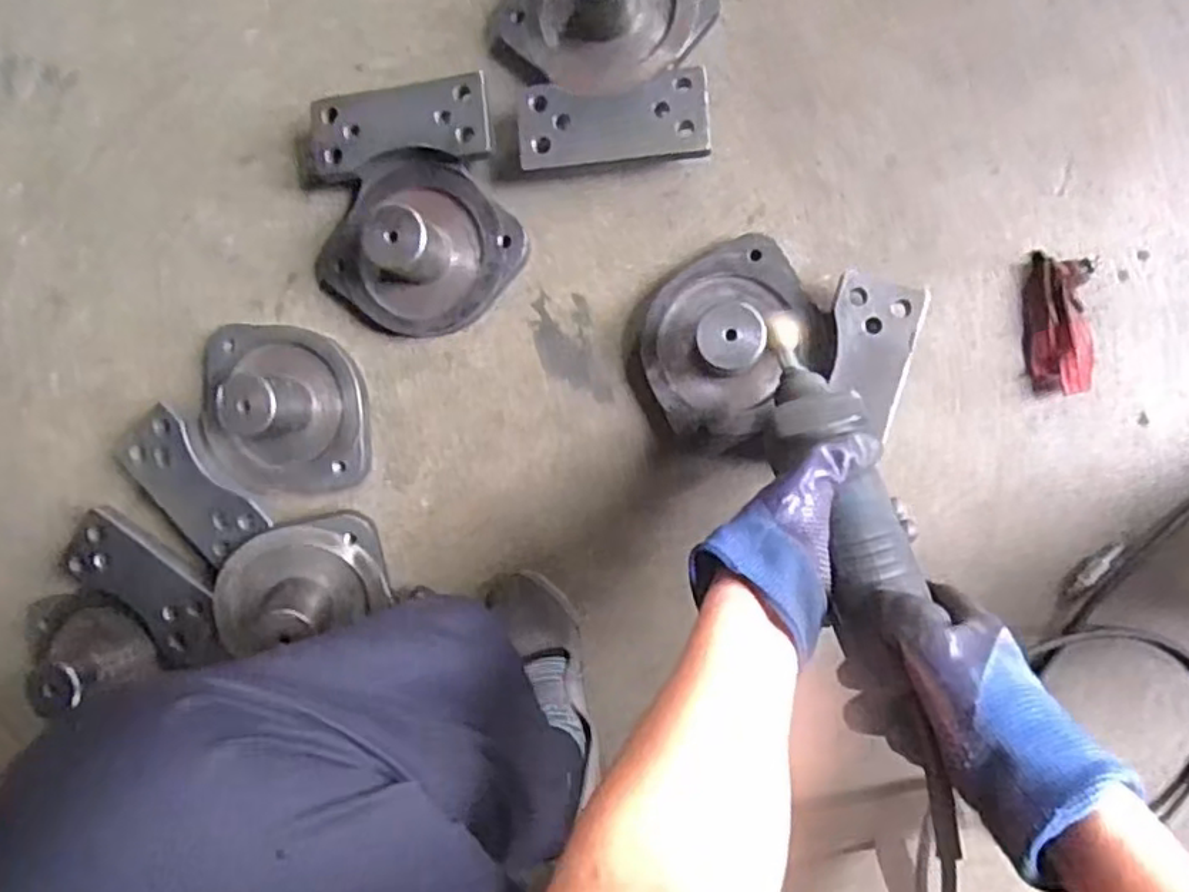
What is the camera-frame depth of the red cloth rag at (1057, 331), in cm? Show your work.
Edges: (1043, 251), (1043, 394)
Real span across the view ≈ 10.8 cm
Apparent span = 394 - 251 = 143 px
Focal length ≈ 820 px
Depth = focal length · real span / apparent span = 820 · 10.8 / 143 = 61.9 cm
